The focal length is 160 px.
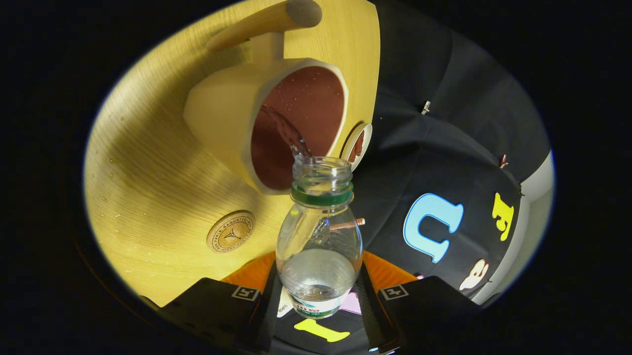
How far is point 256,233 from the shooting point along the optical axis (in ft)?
0.947

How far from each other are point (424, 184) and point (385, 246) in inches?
14.66

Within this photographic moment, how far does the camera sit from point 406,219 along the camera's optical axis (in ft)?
1.923

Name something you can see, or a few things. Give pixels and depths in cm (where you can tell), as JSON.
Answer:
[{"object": "long wooden handle", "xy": [261, 22]}, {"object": "small round white-rimmed disc", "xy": [356, 143]}, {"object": "cream cup", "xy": [232, 113]}, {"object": "clear plastic bottle", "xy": [318, 246]}, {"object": "pale wooden table", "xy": [148, 162]}, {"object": "round wooden coaster", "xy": [231, 231], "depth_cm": 20.8}]

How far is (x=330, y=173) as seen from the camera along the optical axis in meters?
0.080

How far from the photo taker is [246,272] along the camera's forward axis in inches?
3.52

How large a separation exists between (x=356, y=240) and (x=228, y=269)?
0.992ft

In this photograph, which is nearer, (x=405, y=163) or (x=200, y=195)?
(x=200, y=195)

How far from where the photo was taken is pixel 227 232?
0.660 ft

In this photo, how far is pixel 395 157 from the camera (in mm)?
735

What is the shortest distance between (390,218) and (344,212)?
23.38 inches

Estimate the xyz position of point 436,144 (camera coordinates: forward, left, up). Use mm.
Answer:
(737, -677, 263)

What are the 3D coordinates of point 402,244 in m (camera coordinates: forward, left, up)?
(0.543, -0.330, -0.278)

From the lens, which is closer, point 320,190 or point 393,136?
point 320,190

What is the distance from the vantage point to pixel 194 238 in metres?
0.146

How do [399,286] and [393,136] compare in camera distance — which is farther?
[393,136]

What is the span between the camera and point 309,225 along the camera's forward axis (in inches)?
3.47

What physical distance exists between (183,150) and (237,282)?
125mm
